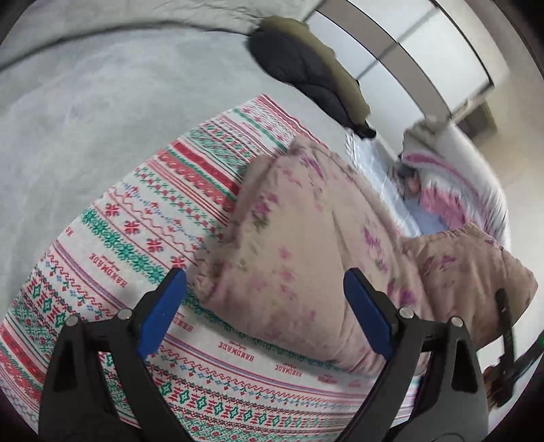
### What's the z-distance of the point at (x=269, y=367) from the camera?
around 16.6 cm

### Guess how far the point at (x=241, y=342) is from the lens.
around 16.5 cm

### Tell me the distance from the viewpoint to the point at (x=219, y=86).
around 32.7 cm

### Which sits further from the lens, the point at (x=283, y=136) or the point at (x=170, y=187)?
the point at (x=283, y=136)

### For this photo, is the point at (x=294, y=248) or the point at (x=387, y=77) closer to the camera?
the point at (x=294, y=248)

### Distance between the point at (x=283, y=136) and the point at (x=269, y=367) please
around 35.4 cm

